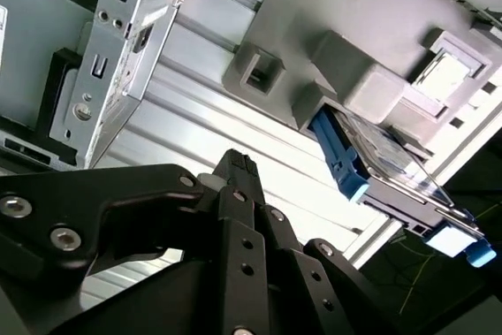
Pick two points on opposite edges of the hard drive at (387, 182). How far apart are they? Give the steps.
Physical span ≈ 16.6 cm
Endpoints: (315, 117), (479, 266)
Span in pixels = sqrt((479 - 315)^2 + (266 - 117)^2) = 222 px
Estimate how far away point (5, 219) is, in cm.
6.9
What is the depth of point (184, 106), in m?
0.35
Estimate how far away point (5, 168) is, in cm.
20.5
